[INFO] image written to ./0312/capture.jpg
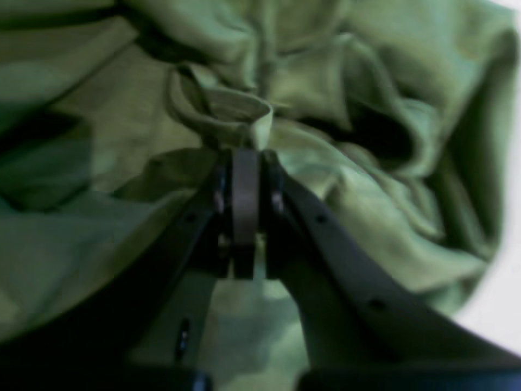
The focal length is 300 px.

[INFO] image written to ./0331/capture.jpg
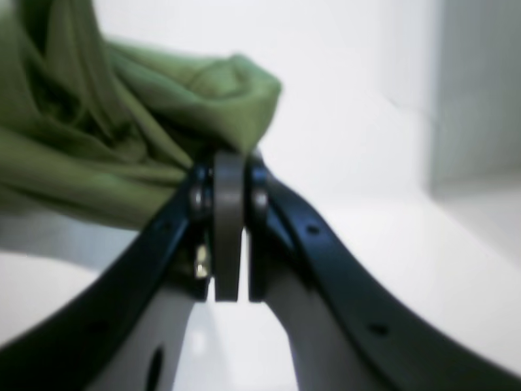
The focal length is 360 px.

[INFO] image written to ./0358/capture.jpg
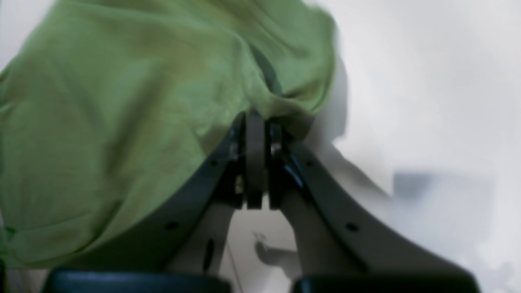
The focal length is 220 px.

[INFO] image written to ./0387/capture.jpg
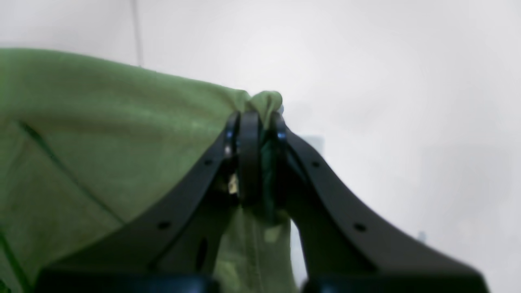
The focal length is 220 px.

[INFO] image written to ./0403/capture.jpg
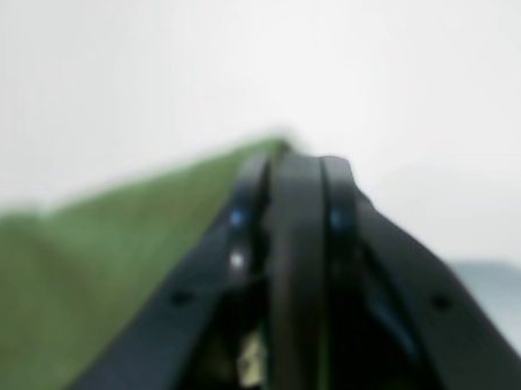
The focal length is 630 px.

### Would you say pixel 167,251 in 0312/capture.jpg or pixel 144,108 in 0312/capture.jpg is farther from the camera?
Pixel 144,108 in 0312/capture.jpg

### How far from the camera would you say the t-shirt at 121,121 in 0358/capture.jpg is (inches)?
6.5 inches

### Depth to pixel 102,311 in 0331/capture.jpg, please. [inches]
2.3 inches

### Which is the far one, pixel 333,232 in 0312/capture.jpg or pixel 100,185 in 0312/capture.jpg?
Pixel 100,185 in 0312/capture.jpg

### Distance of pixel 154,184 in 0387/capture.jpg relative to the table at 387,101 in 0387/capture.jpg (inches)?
5.7 inches

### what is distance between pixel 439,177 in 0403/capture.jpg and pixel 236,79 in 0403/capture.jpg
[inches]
1.9 inches

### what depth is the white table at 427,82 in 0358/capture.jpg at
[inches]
4.4 inches

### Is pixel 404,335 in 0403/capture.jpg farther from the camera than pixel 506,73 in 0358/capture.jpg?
No

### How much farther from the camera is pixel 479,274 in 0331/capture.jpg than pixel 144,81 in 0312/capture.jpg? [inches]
11.0 inches

